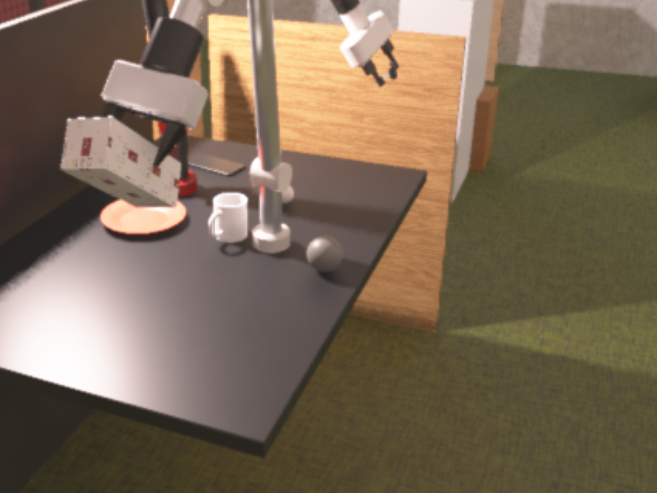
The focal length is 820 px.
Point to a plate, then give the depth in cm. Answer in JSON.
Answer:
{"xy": [141, 218], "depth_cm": 169.8}

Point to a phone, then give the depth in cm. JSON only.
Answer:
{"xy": [215, 164], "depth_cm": 195.2}

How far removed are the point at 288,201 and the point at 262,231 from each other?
0.203m

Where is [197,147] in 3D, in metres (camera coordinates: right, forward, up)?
(-0.336, 2.067, 0.253)

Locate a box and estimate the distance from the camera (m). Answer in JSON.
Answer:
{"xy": [119, 163], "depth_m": 1.059}

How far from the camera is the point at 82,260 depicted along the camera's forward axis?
1.544 m

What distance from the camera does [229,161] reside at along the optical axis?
197.0 centimetres

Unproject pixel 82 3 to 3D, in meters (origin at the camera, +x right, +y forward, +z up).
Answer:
(-0.548, 1.772, 0.542)

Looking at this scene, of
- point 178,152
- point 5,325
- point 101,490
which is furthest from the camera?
point 101,490

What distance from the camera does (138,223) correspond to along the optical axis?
167.8 cm

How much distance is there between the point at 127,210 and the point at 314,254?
1.539 ft

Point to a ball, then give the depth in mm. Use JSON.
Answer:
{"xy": [325, 254], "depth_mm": 1494}

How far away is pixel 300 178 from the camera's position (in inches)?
75.26

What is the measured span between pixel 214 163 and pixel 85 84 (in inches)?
13.86

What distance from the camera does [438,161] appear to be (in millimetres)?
2274

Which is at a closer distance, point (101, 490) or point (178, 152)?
point (178, 152)

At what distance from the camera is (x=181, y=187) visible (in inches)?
70.46

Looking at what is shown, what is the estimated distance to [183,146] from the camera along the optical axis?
1.768 metres

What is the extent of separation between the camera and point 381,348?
244.8 cm

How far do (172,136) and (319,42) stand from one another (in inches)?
47.18
